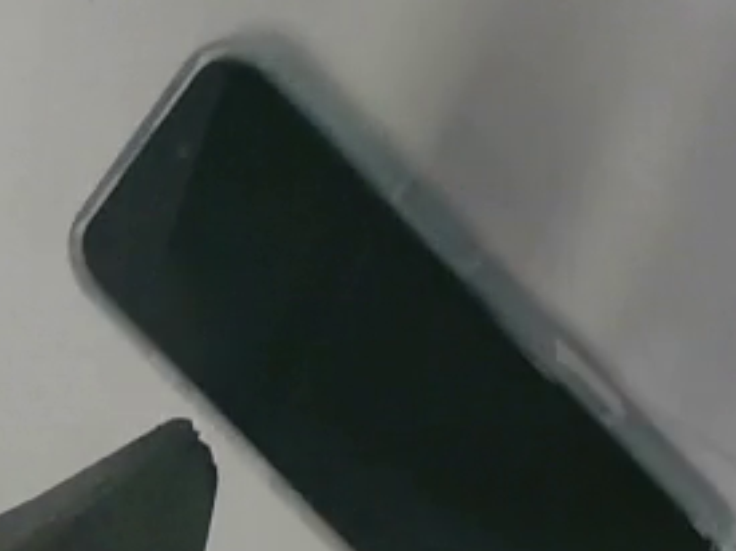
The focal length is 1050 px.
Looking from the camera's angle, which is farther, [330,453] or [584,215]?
[330,453]

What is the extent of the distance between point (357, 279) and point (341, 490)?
0.168 ft

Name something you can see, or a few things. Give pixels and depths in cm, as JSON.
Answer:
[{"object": "dark phone", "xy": [405, 413], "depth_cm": 21.5}]

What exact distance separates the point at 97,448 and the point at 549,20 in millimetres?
159

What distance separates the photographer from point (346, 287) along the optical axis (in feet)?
0.694

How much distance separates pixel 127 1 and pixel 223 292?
64 mm

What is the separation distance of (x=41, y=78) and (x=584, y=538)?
0.155 metres

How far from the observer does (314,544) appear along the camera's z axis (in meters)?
0.249

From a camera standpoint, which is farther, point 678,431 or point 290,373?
point 290,373

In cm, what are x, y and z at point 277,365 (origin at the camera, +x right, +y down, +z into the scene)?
(-1.9, 1.9, 22.7)

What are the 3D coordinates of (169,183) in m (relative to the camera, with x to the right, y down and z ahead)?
(-0.040, -0.019, 0.225)

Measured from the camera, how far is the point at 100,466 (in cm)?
12.7

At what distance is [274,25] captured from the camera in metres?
0.212

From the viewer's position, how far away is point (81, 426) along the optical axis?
10.69 inches

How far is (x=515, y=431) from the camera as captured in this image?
204 millimetres

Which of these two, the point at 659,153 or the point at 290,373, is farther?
the point at 290,373

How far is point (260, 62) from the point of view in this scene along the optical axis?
21.0cm

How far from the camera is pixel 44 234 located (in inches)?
10.10
